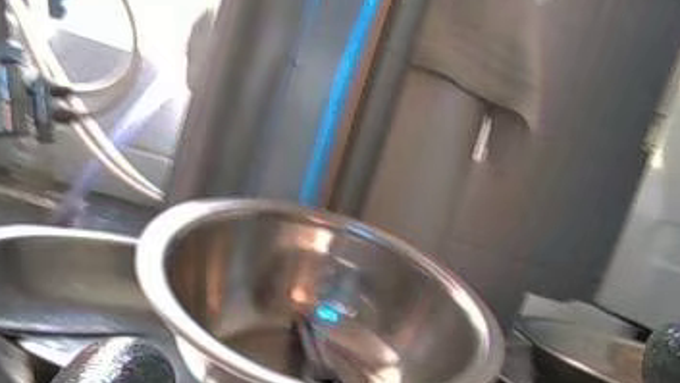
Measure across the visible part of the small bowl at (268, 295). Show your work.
Physical span ≈ 12.3 cm
Endpoints: (137, 266), (504, 349)
Span in pixels = √((504 − 137)² + (349 − 266)²) = 376 px
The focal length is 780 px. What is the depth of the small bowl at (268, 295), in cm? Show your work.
Distance from the camera = focal length × physical span / span in pixels = 780 × 12.3 / 376 = 25.5 cm
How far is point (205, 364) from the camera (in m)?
0.22
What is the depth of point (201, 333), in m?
0.22
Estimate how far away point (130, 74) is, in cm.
51.3
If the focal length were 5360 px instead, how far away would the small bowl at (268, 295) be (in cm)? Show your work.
Distance from the camera = focal length × physical span / span in pixels = 5360 × 12.3 / 376 = 175.3 cm
